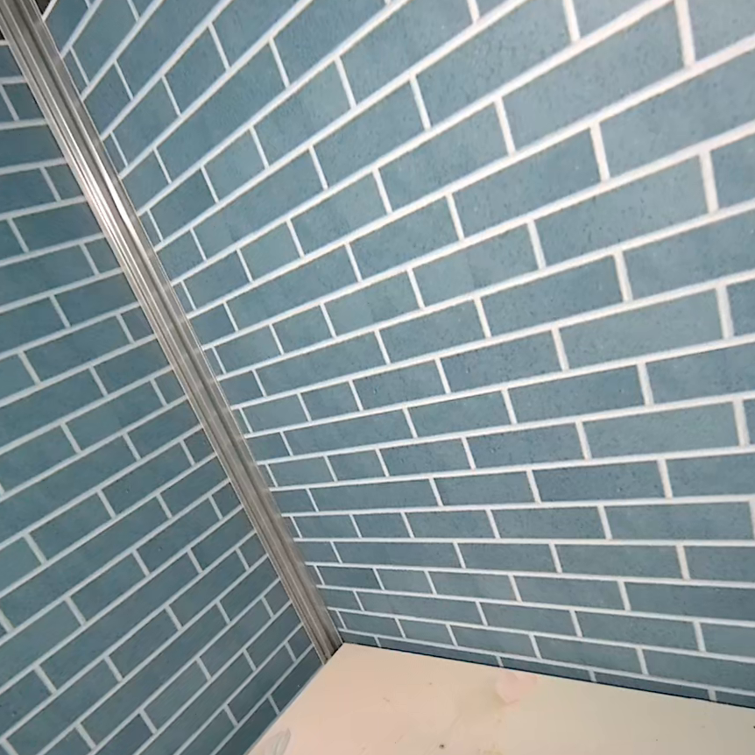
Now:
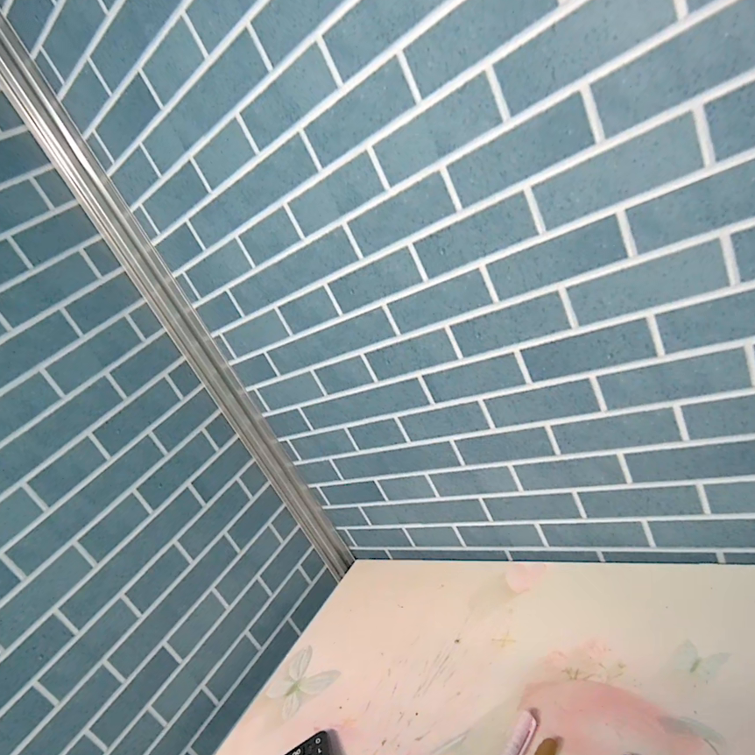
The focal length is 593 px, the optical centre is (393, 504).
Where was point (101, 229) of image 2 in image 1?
[140, 297]
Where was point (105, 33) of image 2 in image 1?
[174, 131]
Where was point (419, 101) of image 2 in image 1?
[463, 237]
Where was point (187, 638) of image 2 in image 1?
[165, 708]
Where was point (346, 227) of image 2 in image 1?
[377, 333]
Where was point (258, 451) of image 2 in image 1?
[260, 523]
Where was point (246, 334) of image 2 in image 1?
[265, 412]
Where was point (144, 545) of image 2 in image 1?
[135, 607]
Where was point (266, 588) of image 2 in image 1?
[251, 662]
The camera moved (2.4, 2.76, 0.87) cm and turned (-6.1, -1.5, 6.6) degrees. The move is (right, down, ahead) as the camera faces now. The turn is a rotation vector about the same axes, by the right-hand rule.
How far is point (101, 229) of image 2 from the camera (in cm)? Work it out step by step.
Same point in image 1: (140, 297)
Lens distortion: small, but non-square pixels can throw off triangulation
Depth by eye ≈ 73.4 cm
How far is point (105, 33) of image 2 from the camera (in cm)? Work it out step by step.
Same point in image 1: (174, 131)
Lens distortion: small, but non-square pixels can throw off triangulation
Depth by eye ≈ 59.1 cm
